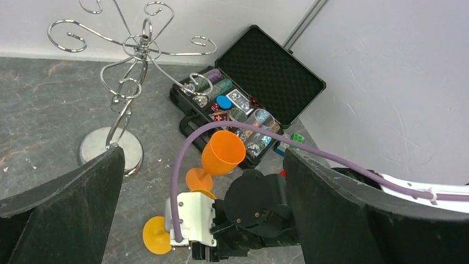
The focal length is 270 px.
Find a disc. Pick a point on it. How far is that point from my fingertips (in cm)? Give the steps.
Where the fingertips would meet: at (205, 154), depth ~ 14.9 cm
Disc: at (155, 236), depth ~ 55.5 cm
Ahead = object depth - fingertip depth = 55.5 - 14.9 = 40.6 cm
Right of the fingertips ~ -10.8 cm
Down from the fingertips ~ 22.1 cm
Distance = sqrt(ahead**2 + right**2 + down**2) = sqrt(40.6**2 + (-10.8)**2 + 22.1**2) = 47.5 cm
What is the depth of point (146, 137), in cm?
69.9
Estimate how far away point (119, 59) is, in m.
0.840
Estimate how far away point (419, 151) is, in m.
0.752
